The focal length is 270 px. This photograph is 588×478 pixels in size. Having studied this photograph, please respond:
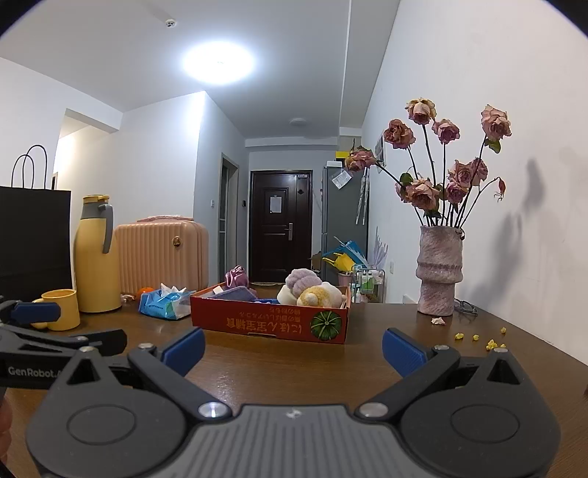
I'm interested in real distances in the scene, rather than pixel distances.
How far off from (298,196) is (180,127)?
8.402 ft

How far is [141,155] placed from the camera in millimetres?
2850

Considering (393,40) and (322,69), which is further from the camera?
(322,69)

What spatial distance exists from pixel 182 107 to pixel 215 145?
713 mm

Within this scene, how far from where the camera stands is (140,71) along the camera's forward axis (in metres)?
2.02

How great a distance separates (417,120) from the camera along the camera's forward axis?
541 millimetres

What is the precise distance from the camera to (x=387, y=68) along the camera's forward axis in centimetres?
174.5

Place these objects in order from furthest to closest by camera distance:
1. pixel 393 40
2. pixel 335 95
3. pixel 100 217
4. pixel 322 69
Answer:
pixel 335 95, pixel 322 69, pixel 393 40, pixel 100 217

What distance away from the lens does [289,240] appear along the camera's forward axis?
4.96m

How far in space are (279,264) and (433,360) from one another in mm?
4952

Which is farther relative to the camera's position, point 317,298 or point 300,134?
point 300,134

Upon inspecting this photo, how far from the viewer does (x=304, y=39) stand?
181.6 cm

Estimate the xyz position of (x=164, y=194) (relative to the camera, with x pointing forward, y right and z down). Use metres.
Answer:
(2.867, -1.515, -0.824)

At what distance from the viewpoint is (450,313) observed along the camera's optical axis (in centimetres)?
65.0

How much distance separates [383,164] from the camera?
2.22m

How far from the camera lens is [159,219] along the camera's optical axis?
781 mm

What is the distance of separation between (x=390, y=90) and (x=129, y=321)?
2268 mm

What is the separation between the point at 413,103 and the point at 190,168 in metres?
2.81

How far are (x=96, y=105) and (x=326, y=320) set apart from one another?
3.80 meters

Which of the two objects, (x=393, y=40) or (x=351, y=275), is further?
(x=351, y=275)

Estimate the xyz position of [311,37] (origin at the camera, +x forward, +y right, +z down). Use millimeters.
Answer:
(1785, 150, -2008)

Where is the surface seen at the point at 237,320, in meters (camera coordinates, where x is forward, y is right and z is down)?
(0.526, -0.113, 0.109)

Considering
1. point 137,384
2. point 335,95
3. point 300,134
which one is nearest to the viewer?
point 137,384
